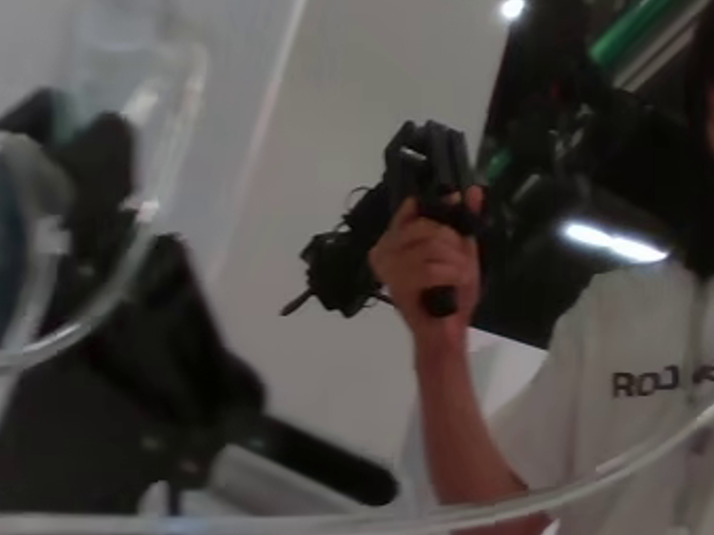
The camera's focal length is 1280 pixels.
Give the depth of point 624,112 relative to the camera. (in m) Number only. 1.40
Which is nearer to the camera, would you say: point 466,36 or point 672,415? point 672,415
Compute the depth of point 540,477 in camera coordinates. (in m) Number only. 1.08
Is distance camera to point 601,5 smaller than 2.3 m? no
